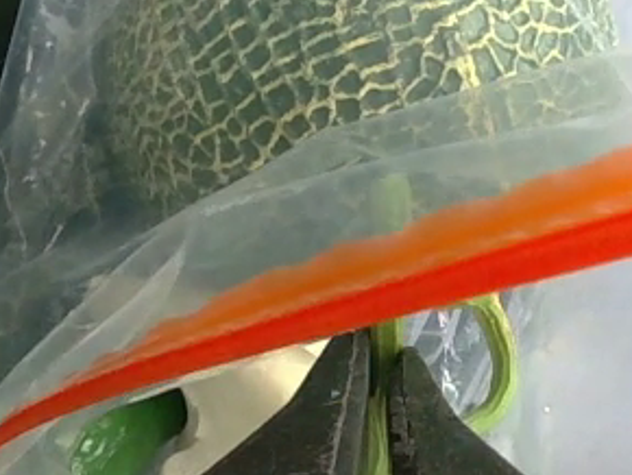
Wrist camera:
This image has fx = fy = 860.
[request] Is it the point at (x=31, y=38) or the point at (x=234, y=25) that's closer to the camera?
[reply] the point at (x=234, y=25)
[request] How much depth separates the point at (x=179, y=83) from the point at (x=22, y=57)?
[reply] ~3.2 cm
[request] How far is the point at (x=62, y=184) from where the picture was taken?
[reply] ~19.2 cm
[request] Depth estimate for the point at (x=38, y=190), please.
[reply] ~19.1 cm
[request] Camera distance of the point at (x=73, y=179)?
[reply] ~19.1 cm
